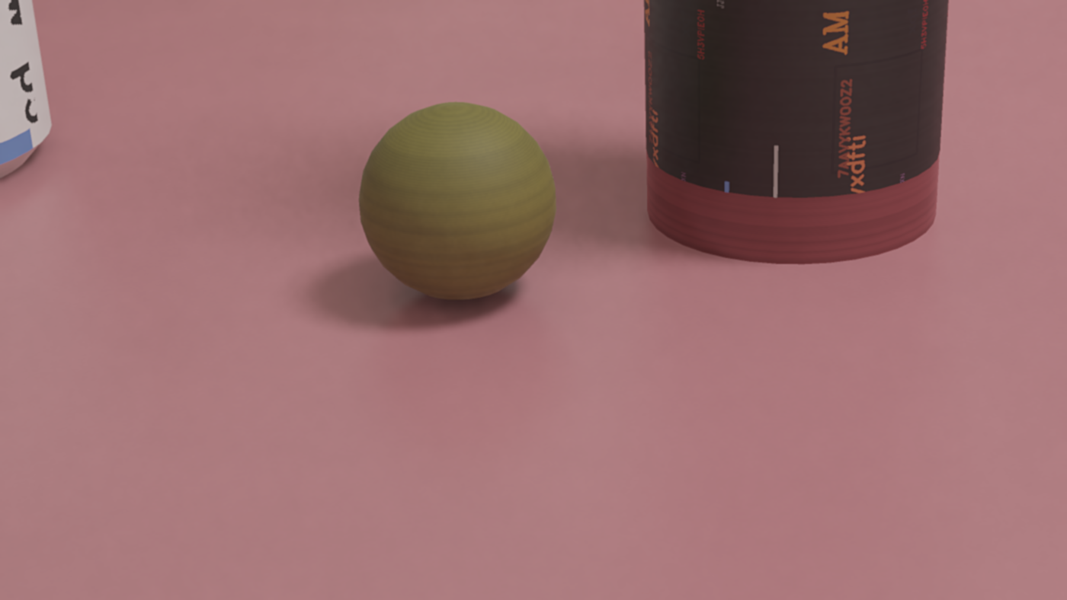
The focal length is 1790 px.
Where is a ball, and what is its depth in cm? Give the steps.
Pixel: (457, 200)
Opposite edges: (457, 102), (457, 299)
Apparent size = 299 - 102 = 197 px
Physical size ~ 3.9 cm
Depth = focal length * physical size / apparent size = 1790 * 3.9 / 197 = 35.4 cm
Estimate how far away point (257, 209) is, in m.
0.42
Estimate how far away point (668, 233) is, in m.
0.39
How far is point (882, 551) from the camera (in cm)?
27.4
